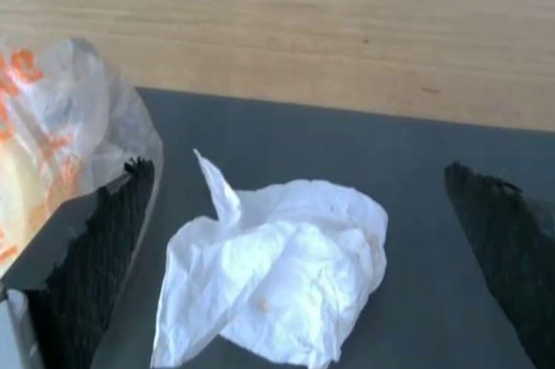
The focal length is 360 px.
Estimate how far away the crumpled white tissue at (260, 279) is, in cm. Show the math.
Actual span: about 8.1 cm
Opposite edges: (167, 257), (365, 305)
Span in pixels = sqrt((365 - 167)^2 + (305 - 257)^2) = 204 px
Distance = focal length * actual span / span in pixels = 360 * 8.1 / 204 = 14.3 cm
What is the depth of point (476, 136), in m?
0.23
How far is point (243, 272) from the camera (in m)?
0.13
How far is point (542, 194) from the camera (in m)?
0.21
